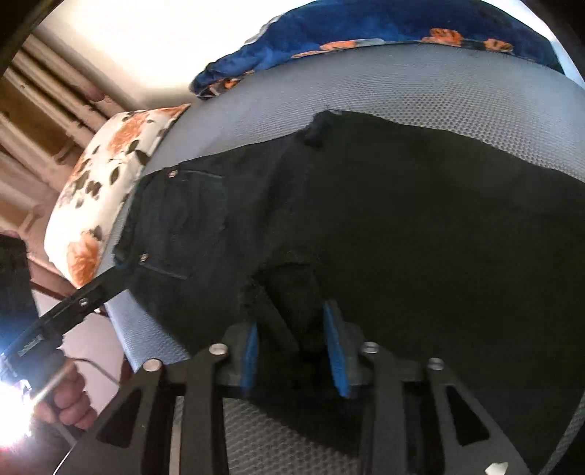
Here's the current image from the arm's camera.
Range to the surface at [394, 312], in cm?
11.4
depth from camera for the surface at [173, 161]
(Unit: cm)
38.2
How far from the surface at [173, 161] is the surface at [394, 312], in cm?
44.7
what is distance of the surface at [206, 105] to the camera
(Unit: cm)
45.8
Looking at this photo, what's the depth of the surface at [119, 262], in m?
0.258
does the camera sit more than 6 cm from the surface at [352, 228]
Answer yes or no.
Yes.
